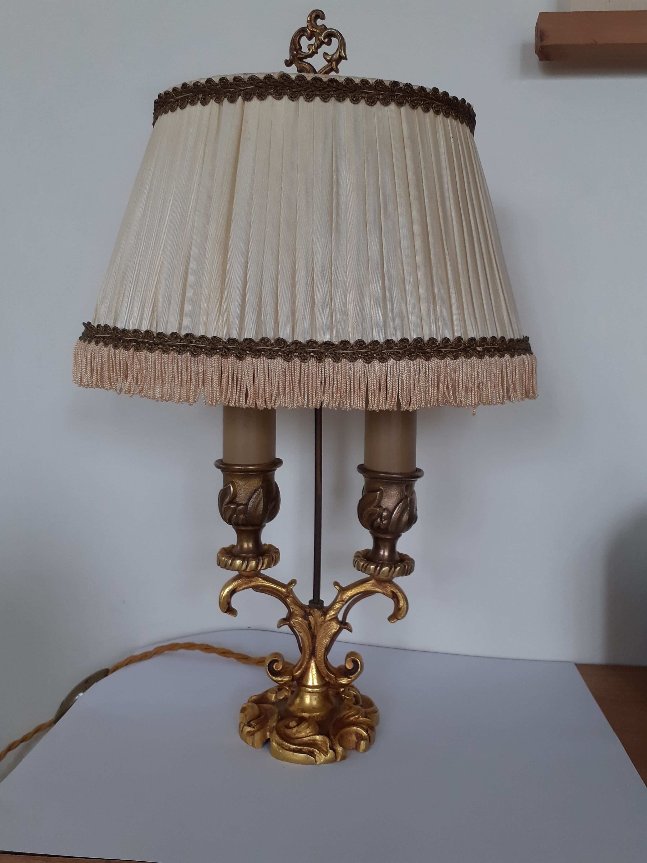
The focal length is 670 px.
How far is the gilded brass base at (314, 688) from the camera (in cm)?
51.6
